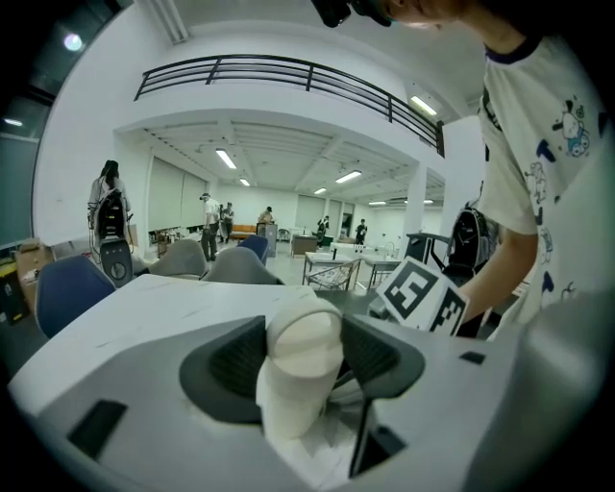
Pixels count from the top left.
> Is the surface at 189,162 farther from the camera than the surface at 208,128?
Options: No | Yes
Yes
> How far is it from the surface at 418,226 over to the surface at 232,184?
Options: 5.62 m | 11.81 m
5.62 m
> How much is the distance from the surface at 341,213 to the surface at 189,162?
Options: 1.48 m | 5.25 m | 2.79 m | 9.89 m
5.25 m
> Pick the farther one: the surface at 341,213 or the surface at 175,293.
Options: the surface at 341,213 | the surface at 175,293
the surface at 341,213
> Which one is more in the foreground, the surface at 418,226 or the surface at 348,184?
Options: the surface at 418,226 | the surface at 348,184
the surface at 418,226
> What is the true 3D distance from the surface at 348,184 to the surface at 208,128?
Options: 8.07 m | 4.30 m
4.30 m
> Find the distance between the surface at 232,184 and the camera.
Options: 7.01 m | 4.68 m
4.68 m
